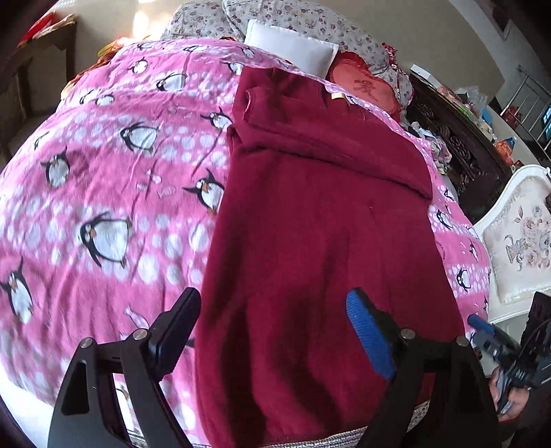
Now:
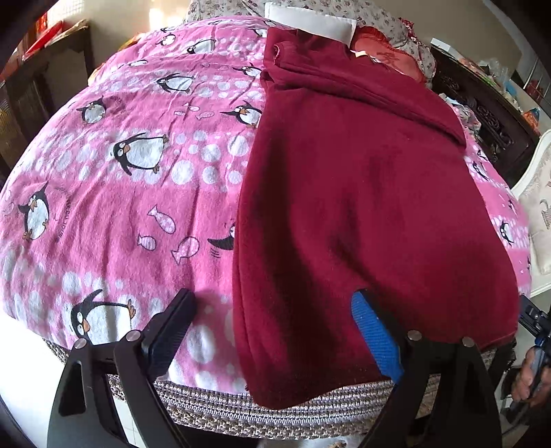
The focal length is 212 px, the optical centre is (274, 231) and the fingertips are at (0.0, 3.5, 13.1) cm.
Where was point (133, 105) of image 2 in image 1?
[96, 166]
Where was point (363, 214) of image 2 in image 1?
[313, 309]
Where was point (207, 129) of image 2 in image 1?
[168, 213]
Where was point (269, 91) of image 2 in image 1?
[234, 156]
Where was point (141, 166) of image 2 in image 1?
[109, 257]
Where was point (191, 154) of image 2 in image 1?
[154, 247]
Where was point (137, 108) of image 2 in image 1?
[101, 170]
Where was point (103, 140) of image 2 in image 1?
[69, 217]
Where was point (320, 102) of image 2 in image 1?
[286, 170]
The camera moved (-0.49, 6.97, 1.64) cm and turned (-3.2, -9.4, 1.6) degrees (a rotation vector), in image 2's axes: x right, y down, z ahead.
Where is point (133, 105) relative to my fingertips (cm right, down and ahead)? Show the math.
Match in image 1: (96, 166)
Lens distortion: too large to triangulate
Depth ≈ 17.0 cm
Right of the camera ≈ -16.2 cm
Down from the camera ≈ -14.4 cm
From the fingertips = (right, down, depth) − fingertips = (-16.2, -14.4, 17.0) − (0.0, 3.5, 13.1) = (-16.2, -17.9, 3.9) cm
Is that point where the fingertips would close? no
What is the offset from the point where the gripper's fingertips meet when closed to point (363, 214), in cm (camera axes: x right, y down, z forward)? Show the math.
Match in image 1: (313, 309)
Lens distortion: too large to triangulate
Depth ≈ 14.6 cm
Right of the camera ≈ 6.6 cm
Down from the camera ≈ -1.2 cm
From the fingertips = (right, down, depth) − fingertips = (6.6, -1.2, 14.6) − (0.0, 3.5, 13.1) = (6.6, -4.7, 1.5) cm
Is that point where the fingertips would close? no
